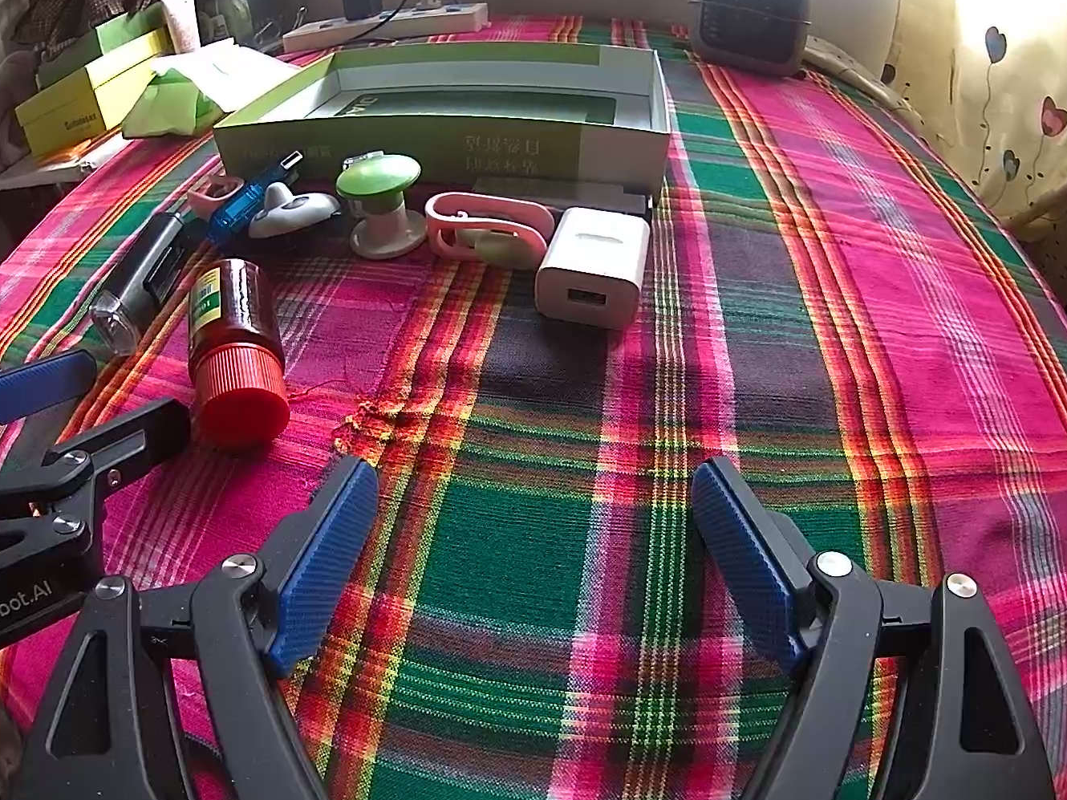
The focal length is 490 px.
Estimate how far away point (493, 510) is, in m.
0.118
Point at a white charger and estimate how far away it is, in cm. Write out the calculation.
Location: (594, 268)
Edge pixels: (543, 258), (643, 276)
Span in pixels = sqrt((643 - 543)^2 + (276 - 258)^2) = 102 px
True span: about 3.2 cm
Depth = focal length * true span / span in pixels = 490 * 3.2 / 102 = 15.4 cm
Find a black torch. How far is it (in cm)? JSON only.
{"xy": [141, 280], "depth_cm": 15.5}
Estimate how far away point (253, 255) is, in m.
0.195
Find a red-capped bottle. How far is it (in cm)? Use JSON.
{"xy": [233, 336], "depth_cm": 12.2}
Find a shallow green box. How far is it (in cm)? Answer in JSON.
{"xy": [446, 136], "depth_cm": 20.6}
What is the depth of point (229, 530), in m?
0.110
